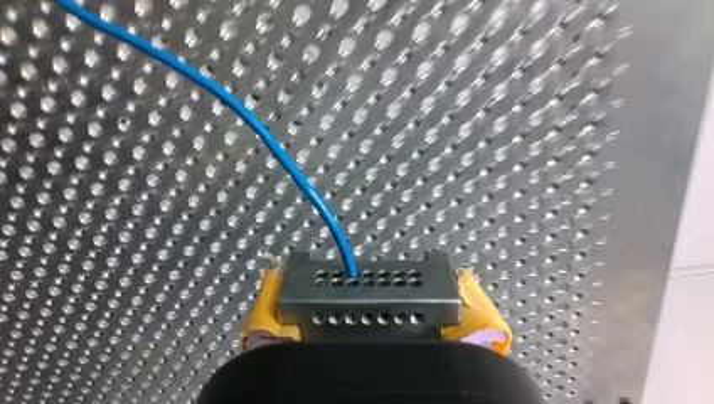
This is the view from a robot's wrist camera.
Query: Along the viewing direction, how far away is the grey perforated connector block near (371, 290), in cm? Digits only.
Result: 12.4
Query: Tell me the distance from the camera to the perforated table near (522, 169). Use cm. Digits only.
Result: 31.4
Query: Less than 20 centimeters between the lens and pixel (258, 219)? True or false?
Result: False
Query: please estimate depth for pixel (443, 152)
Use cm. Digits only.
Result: 30.9
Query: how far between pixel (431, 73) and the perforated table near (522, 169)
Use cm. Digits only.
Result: 8.6
